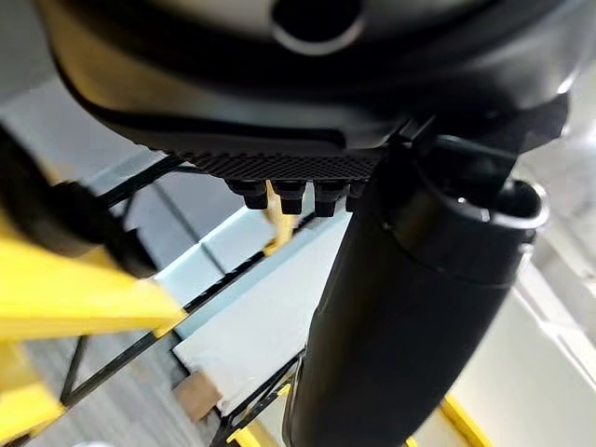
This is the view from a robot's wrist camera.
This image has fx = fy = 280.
In the actual world, point (309, 423) is how far from point (261, 163)? Roughly 2.7 inches.
Which sits closer to the camera, point (309, 423) or point (465, 70), in this frame? Should be point (465, 70).
Are the camera and point (281, 112) separated by more than 1.1 inches? yes
Point (347, 271) is how far from the camera? About 2.3 inches.
